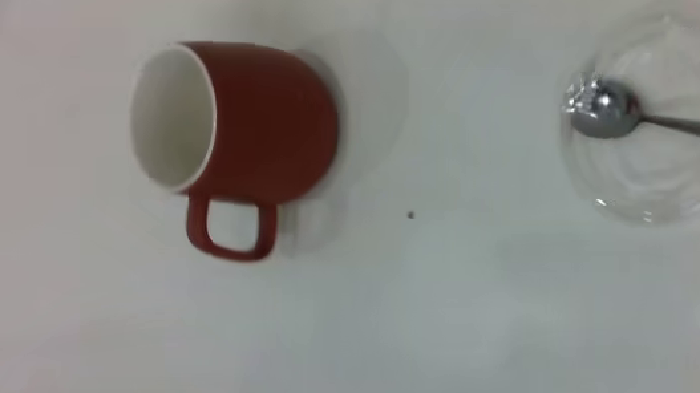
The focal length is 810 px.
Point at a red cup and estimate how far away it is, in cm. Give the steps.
Pixel: (234, 122)
Endpoints: (139, 77), (304, 192)
Size in pixels = sqrt((304 - 139)**2 + (192 - 77)**2) = 201 px
Real size ~ 10.9 cm
Depth = focal length * real size / size in pixels = 810 * 10.9 / 201 = 43.9 cm
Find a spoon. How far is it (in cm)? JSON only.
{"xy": [603, 106], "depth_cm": 36.2}
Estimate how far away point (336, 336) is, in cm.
48.9
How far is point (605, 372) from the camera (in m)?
0.382
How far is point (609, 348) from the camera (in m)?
0.380
